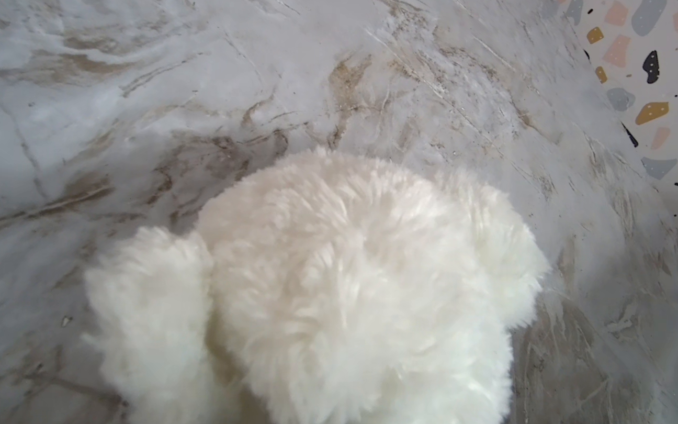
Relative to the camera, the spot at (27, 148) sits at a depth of 0.14 m.
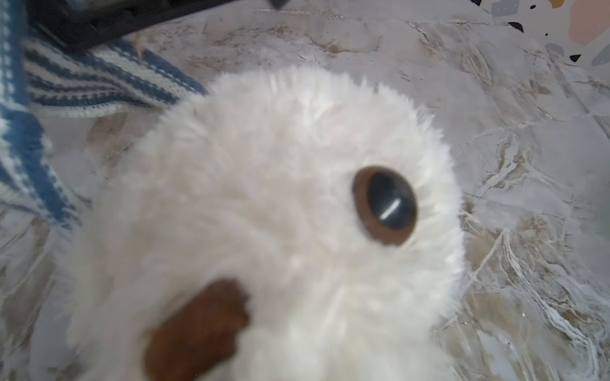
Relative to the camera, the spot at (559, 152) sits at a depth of 0.32 m.
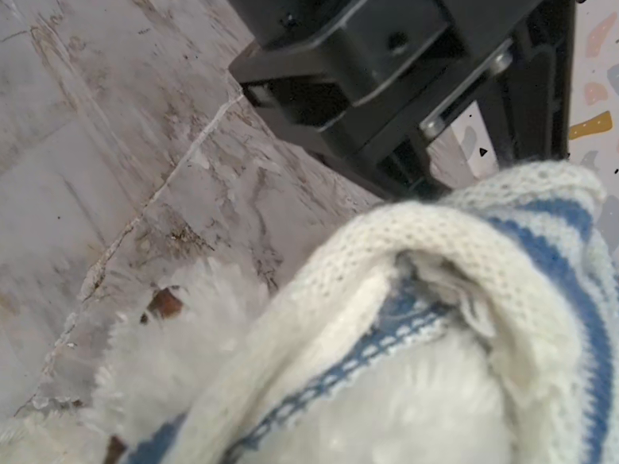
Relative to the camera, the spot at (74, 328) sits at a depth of 0.31 m.
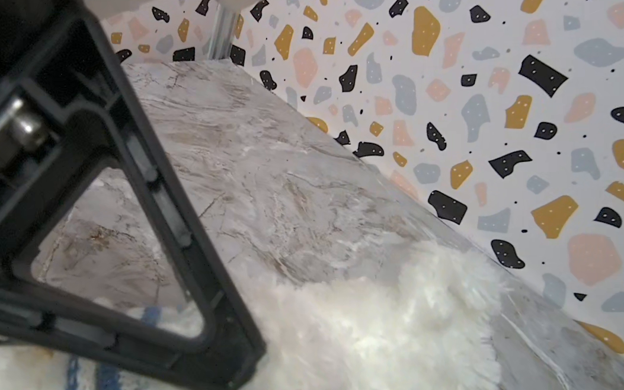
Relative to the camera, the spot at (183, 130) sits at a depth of 0.55 m.
